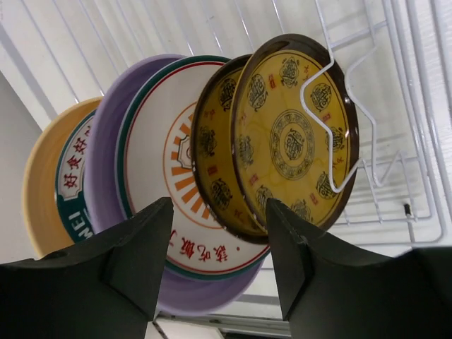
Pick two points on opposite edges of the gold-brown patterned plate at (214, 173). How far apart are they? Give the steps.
True size ≈ 11.5 cm
Edge pixels: (217, 71), (233, 234)
Size in the image = √((233 − 217)² + (234 − 71)²) = 164 px
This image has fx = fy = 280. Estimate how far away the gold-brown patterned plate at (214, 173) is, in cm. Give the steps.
Distance = focal length × true size / size in the image = 280 × 11.5 / 164 = 19.6 cm
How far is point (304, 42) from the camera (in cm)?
20.3
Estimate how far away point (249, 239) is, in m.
0.21
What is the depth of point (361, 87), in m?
0.24
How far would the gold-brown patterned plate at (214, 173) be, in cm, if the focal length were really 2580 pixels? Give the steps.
Distance = focal length × true size / size in the image = 2580 × 11.5 / 164 = 180.9 cm
